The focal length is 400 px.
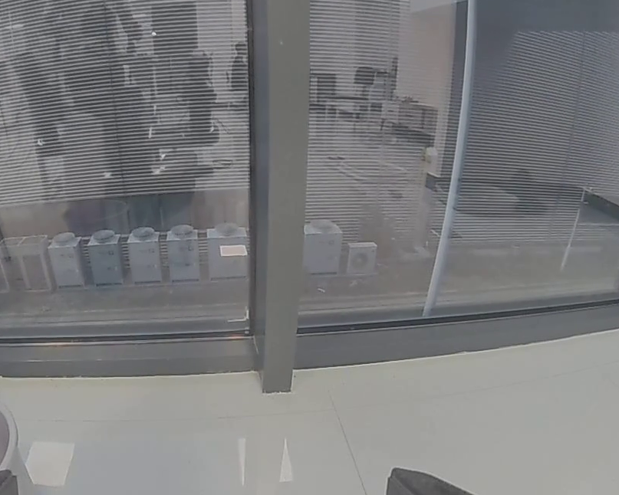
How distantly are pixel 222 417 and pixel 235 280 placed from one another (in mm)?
318

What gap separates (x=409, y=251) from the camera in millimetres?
1019

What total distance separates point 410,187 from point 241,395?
61.6cm

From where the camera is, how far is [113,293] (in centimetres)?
85.3

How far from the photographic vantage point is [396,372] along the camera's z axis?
3.261 feet

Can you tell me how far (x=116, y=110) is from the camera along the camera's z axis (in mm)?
703

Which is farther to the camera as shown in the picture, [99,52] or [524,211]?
[524,211]

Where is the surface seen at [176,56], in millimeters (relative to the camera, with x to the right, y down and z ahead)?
(-237, -372, 694)

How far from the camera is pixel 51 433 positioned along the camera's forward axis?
61.6 cm

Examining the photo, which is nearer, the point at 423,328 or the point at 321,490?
the point at 321,490

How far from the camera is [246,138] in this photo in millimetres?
797

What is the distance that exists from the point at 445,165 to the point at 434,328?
0.428 m

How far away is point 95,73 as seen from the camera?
0.663 meters

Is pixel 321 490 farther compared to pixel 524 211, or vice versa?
pixel 524 211

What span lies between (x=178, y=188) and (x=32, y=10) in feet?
1.547

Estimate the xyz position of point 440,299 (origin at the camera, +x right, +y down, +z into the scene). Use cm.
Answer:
(37.1, 14.1, 111.9)

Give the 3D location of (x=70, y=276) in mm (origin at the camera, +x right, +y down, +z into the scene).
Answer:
(-549, 61, 808)

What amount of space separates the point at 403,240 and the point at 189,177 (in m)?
0.533

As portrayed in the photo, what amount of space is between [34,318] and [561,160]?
1442 mm

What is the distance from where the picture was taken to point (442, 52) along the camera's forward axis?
0.842 meters

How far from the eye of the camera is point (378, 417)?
0.845 metres
